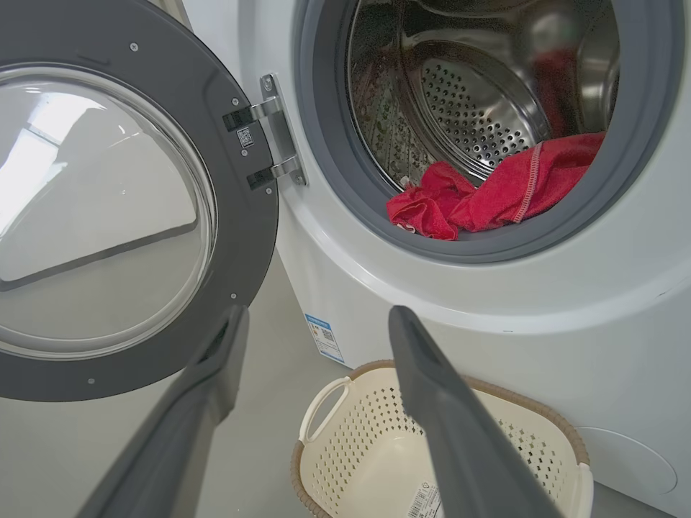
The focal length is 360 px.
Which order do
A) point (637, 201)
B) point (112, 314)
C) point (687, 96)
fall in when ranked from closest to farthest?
1. point (687, 96)
2. point (637, 201)
3. point (112, 314)

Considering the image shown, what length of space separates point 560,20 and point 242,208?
0.47m

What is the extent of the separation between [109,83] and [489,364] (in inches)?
19.00

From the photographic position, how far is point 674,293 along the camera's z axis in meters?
0.26

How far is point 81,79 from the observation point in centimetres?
29.0

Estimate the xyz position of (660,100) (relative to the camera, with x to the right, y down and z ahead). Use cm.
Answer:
(18.7, -9.4, 22.0)

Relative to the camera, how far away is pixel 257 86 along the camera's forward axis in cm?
41.0

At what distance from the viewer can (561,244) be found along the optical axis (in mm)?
309

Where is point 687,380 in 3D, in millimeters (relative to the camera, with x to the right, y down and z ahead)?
(260, 93, 282)

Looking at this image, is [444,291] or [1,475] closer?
[444,291]

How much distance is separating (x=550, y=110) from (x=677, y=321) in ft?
1.24

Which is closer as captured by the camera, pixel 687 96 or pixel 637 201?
pixel 687 96

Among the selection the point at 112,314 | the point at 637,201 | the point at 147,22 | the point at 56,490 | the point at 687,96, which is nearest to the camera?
the point at 687,96

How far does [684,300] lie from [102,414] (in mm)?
877

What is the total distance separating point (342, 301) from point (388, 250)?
0.432 ft

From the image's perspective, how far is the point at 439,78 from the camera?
1.912 ft

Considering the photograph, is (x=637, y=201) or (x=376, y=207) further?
(x=376, y=207)

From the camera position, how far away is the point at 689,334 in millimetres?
264

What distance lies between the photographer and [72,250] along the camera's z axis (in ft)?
1.09

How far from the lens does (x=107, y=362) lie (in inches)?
14.80

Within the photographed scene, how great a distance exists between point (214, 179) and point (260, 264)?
126 millimetres

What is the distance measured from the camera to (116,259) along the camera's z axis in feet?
1.17

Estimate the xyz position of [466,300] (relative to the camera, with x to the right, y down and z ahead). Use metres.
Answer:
(0.130, 0.046, 0.399)
